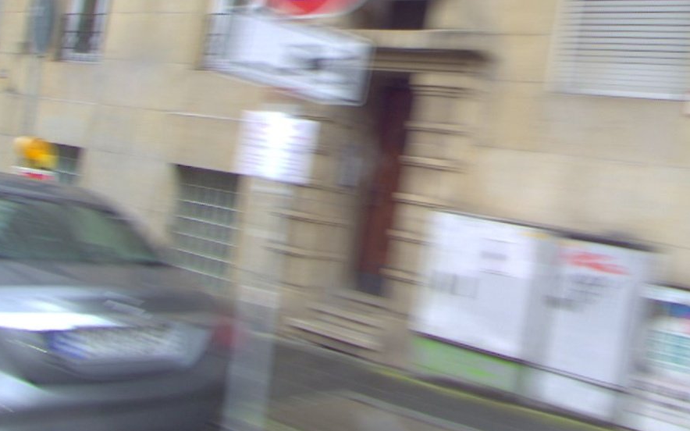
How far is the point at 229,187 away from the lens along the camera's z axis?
986 cm

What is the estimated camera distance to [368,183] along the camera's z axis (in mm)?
8751

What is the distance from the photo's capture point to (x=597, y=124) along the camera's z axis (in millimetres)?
6271

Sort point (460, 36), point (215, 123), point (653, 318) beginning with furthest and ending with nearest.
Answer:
point (215, 123)
point (460, 36)
point (653, 318)

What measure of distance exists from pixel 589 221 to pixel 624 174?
1.56 feet

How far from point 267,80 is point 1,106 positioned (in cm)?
1055

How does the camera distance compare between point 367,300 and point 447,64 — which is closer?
point 447,64

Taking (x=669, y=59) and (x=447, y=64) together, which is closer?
(x=669, y=59)

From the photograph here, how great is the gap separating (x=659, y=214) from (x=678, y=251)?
1.10 ft

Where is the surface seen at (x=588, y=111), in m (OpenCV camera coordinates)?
(2.07, -0.87, 6.34)

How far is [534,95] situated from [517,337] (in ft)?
6.93

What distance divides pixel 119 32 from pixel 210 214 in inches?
119

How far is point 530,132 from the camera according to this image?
6718 mm

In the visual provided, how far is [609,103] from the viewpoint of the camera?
6231mm

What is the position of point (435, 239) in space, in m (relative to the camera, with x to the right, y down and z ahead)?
(0.80, 0.20, 6.82)

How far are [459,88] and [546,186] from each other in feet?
4.09

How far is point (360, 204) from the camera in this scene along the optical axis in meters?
8.70

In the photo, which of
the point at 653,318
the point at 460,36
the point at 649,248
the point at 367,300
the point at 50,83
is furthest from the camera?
the point at 50,83

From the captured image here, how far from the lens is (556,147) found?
6.54 m

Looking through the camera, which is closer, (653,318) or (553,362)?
(653,318)

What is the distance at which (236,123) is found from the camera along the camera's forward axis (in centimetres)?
942

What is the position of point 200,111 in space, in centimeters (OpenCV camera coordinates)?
(-168, -121, 993)

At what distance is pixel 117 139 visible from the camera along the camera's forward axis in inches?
435
